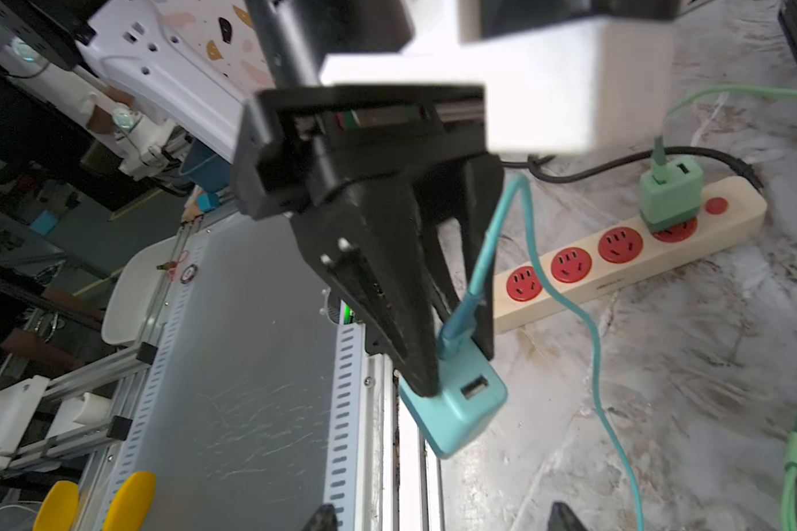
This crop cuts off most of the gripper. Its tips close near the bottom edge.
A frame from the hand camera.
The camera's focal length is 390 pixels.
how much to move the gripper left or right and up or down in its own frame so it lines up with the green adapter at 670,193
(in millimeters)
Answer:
176 mm to the right, 24 mm up.
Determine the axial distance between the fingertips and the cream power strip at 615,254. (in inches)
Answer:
About 10.4 in.
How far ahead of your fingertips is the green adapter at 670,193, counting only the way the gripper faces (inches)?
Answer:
About 9.7 in.
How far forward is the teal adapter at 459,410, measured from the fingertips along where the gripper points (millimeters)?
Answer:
About 49 mm.
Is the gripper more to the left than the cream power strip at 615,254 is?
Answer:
Yes.
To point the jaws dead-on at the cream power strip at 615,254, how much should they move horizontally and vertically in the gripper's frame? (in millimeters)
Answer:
150 mm to the right, 30 mm down.
